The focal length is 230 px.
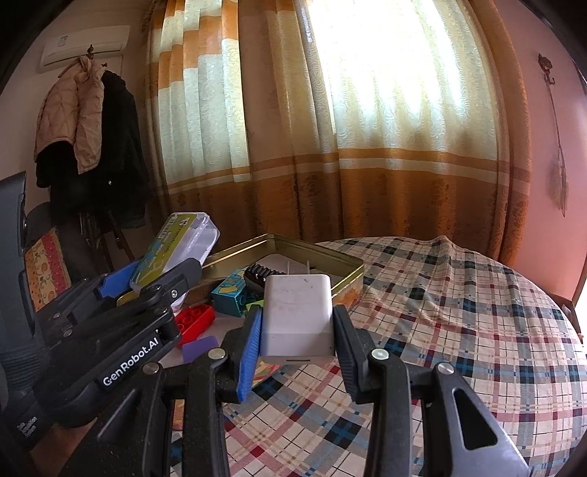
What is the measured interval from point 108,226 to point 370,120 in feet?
4.765

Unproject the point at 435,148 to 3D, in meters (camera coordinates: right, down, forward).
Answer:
(0.386, -0.290, 0.490)

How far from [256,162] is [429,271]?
0.639 m

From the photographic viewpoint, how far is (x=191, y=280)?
0.460ft

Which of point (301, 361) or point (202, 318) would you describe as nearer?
point (301, 361)

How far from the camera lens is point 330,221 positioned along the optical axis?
77.8 centimetres

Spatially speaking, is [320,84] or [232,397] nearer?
[232,397]

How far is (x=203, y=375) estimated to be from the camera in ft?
0.207

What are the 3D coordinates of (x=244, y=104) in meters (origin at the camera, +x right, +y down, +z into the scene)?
(-0.182, -0.526, 0.661)

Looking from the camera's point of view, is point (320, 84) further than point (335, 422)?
Yes

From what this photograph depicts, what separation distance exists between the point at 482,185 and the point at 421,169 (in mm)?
199

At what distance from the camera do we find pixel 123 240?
105.1cm

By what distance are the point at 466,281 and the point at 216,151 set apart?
107.7cm

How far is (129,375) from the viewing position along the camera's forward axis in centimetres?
6.4

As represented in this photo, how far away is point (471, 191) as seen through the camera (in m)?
0.494

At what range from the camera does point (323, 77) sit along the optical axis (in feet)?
1.878

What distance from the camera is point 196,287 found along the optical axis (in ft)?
0.811

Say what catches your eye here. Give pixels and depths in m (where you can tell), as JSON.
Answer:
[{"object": "teal block", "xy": [229, 295], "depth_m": 0.256}, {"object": "floss-pick box", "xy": [176, 253], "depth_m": 0.144}, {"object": "white plug adapter", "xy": [298, 323], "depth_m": 0.107}, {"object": "checked cloth", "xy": [459, 330], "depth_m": 0.200}, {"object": "tin tray", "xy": [327, 257], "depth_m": 0.331}, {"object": "green block", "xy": [255, 305]}]
